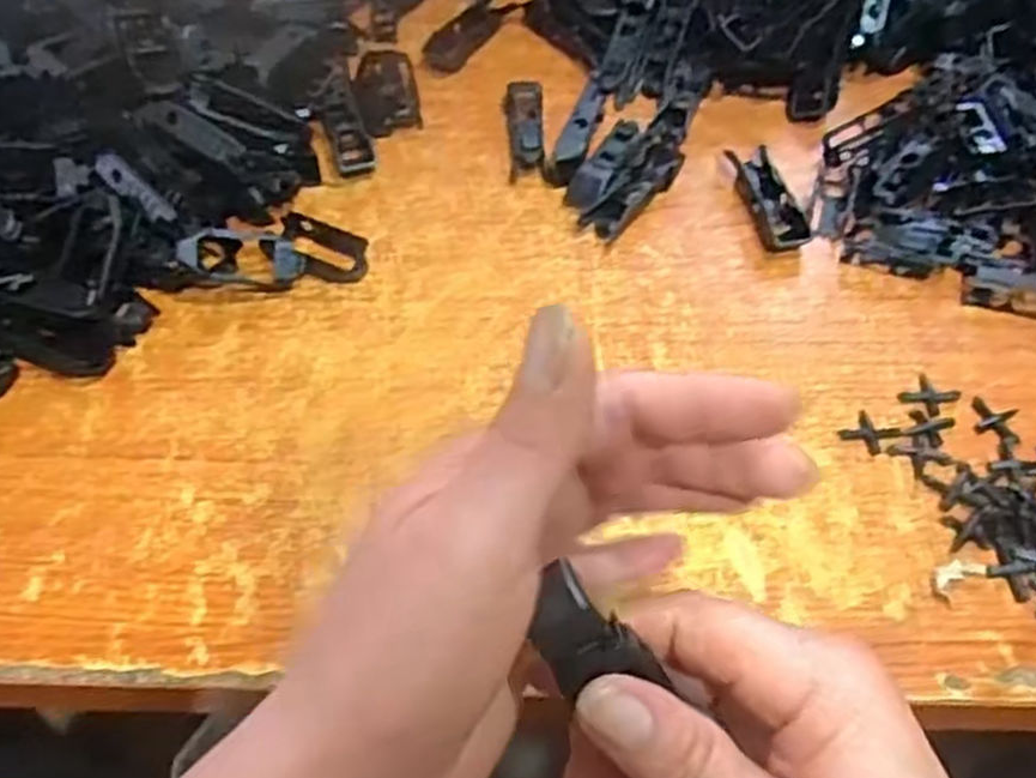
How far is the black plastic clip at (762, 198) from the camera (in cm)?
43.8
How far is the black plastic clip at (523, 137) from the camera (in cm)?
46.1
